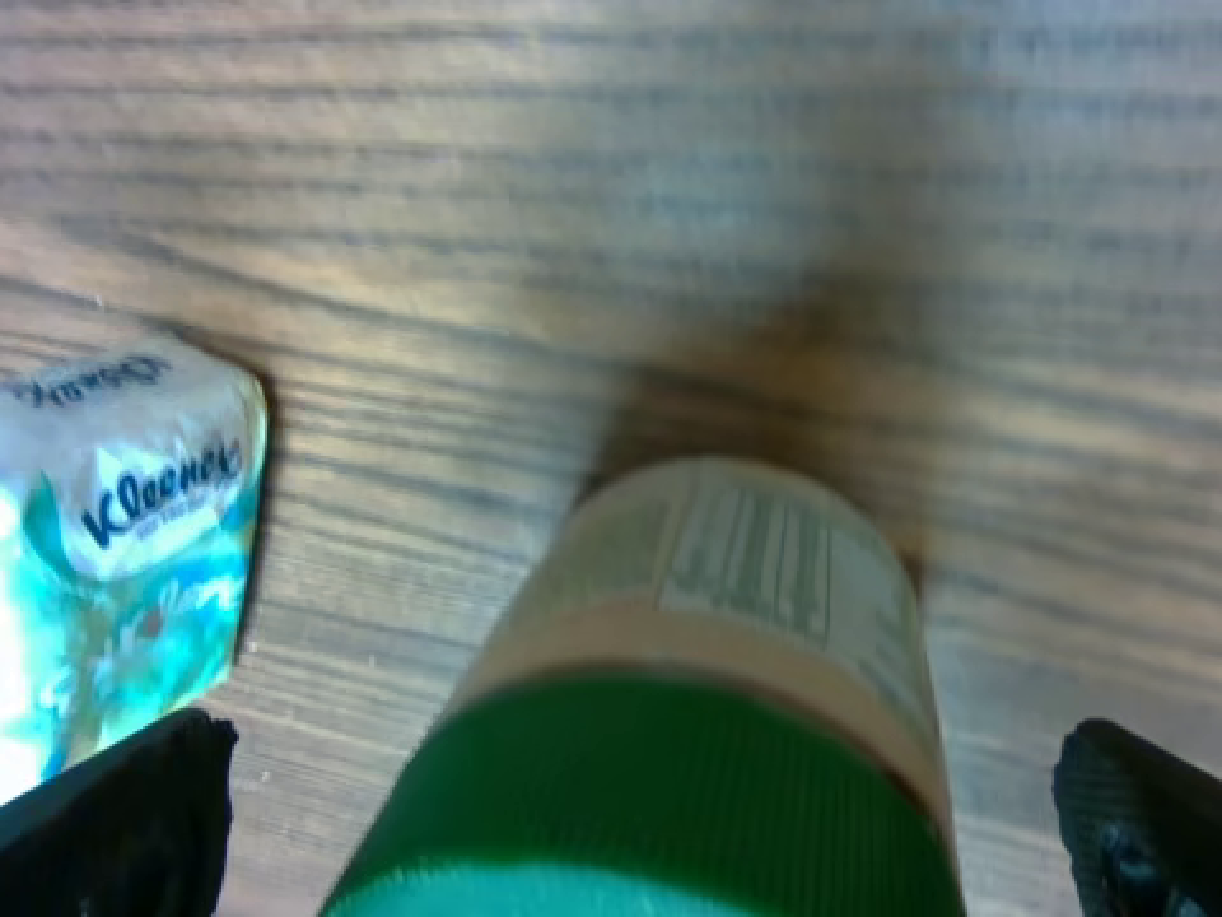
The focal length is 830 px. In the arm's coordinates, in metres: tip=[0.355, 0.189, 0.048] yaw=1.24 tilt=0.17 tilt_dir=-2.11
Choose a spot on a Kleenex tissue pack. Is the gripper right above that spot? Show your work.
Kleenex tissue pack: pixel (57, 482)
Going straight down, the gripper lands at: (717, 533)
Gap right in the picture ≈ -0.086 m
Gap up in the picture ≈ 0.021 m
Picture right, in the arm's axes = (cos(yaw), sin(yaw)) = (cos(1.24), sin(1.24)) = (0.325, 0.946)
Picture up, in the arm's axes = (-sin(yaw), cos(yaw)) = (-0.946, 0.325)
Move = gap right × picture right + gap up × picture up = -0.086 × (0.325, 0.946) + 0.021 × (-0.946, 0.325) = (-0.048, -0.075) m
Goal = tip + move = (0.355, 0.189) + (-0.048, -0.075) = (0.307, 0.114) m
Length of the move = √((-0.048)² + (-0.075)²) = 0.089 m
Lined up (within 0.02 m)? 0.089 ≥ 0.02, so no
